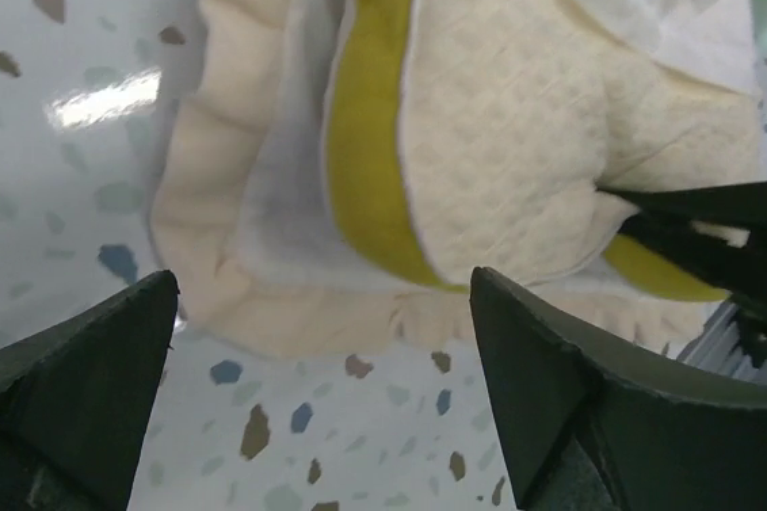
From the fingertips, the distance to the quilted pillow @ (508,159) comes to 11 cm.
